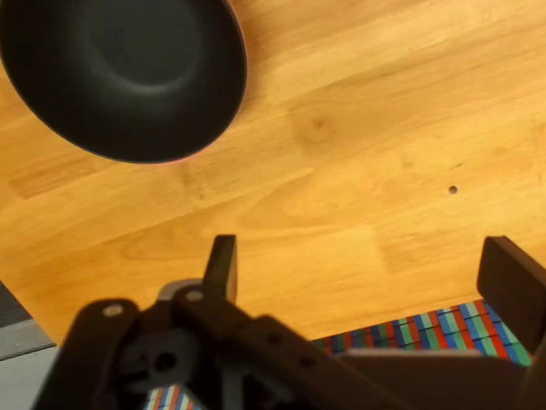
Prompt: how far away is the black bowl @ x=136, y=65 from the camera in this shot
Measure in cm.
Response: 38.1 cm

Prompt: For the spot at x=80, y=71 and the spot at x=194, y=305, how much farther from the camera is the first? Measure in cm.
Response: 26.5 cm

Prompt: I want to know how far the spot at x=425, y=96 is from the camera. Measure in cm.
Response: 40.4 cm

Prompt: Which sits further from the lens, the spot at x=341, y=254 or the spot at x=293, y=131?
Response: The spot at x=341, y=254

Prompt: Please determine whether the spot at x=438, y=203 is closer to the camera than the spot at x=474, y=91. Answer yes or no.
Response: No

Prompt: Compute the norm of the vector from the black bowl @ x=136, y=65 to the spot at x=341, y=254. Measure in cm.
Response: 28.0 cm

